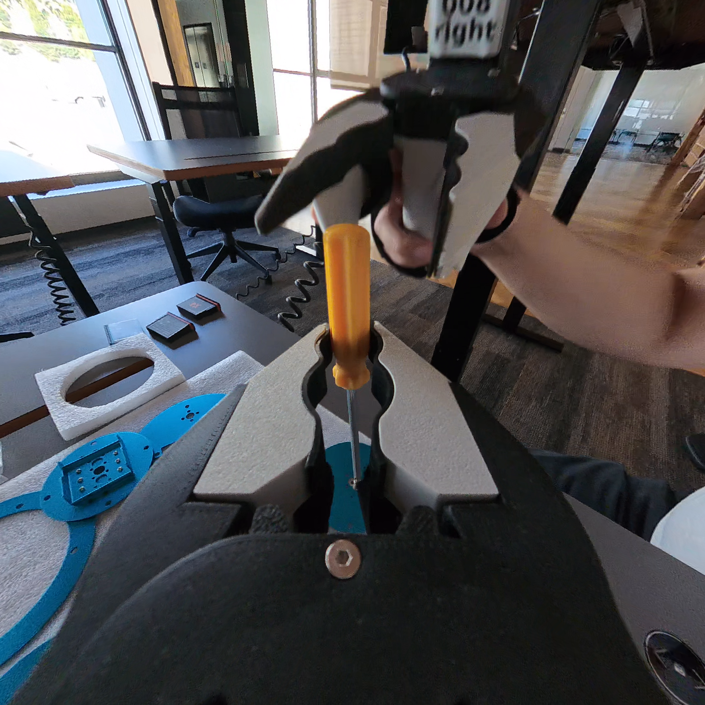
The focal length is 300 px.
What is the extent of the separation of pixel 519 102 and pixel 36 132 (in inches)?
138.13

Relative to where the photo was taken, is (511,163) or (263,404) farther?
(511,163)

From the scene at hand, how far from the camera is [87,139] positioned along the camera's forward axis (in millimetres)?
2411

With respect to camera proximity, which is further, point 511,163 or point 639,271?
point 639,271

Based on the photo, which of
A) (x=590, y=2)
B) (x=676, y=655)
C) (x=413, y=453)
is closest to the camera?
(x=413, y=453)

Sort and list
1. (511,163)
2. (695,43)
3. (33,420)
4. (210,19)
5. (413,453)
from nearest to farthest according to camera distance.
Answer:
(413,453)
(511,163)
(33,420)
(695,43)
(210,19)

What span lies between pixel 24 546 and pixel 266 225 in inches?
11.74

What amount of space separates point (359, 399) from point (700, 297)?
12.13 inches

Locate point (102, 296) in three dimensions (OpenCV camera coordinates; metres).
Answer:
(-1.507, -0.335, 1.783)

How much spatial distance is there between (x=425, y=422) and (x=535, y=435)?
4.338 ft

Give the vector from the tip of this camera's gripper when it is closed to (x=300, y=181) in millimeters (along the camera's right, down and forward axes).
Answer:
(-20, -54, -35)

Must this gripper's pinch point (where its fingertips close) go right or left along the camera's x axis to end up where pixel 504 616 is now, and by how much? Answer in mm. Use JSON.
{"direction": "right", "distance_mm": 23}

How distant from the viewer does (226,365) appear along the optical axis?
370mm

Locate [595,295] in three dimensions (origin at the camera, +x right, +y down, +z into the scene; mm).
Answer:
(199, -47, 242)

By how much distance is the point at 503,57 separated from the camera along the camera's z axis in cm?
16.3

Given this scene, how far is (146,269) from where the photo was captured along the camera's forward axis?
2.064 meters

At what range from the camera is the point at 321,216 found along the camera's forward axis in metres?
0.143

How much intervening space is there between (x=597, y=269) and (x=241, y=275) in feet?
6.837

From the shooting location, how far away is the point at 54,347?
0.389 metres

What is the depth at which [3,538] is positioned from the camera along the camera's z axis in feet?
0.720

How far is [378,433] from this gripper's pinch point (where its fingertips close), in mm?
84

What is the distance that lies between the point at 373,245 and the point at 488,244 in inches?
91.87

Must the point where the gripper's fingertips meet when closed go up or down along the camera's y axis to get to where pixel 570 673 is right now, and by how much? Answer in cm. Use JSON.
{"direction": "down", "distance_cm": 5.6}

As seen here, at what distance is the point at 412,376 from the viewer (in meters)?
0.098

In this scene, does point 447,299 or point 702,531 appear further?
point 447,299

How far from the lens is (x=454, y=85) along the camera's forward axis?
0.490ft

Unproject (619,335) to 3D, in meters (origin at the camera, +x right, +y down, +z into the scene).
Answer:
(0.235, -0.015, 0.261)
